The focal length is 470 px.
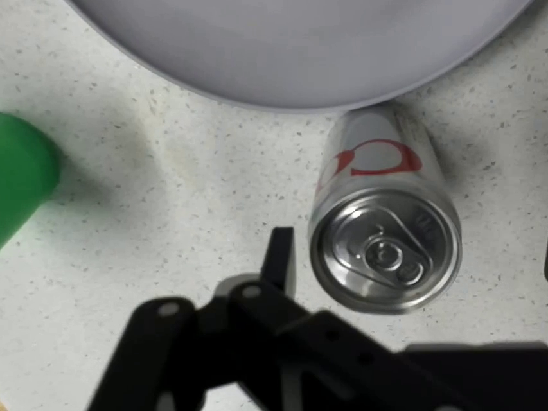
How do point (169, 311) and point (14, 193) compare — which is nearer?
point (169, 311)

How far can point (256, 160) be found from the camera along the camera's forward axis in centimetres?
25.9

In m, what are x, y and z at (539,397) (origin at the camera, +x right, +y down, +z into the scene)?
(0.047, 0.034, 0.080)

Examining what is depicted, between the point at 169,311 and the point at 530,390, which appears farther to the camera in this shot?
the point at 169,311

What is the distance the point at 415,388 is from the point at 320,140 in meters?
0.184

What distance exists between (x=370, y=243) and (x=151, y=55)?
5.83 inches

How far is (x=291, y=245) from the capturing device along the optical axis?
0.470ft

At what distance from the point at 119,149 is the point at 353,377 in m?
0.221

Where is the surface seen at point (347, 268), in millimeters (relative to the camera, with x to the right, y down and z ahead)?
(24, 21, 154)

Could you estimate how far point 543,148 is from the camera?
229 millimetres

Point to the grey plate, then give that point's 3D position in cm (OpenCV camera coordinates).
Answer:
[316,47], at (2.0, -7.5, 22.1)

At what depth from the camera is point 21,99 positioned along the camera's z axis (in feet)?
0.870

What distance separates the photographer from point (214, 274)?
0.300 metres

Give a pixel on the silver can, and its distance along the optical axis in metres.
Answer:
(384, 252), 0.150 metres

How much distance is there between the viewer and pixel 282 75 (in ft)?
0.749

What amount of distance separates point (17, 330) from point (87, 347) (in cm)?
4.8

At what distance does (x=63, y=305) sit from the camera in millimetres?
331

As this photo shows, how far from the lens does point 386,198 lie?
0.144 m

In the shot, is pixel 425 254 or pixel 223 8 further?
pixel 223 8
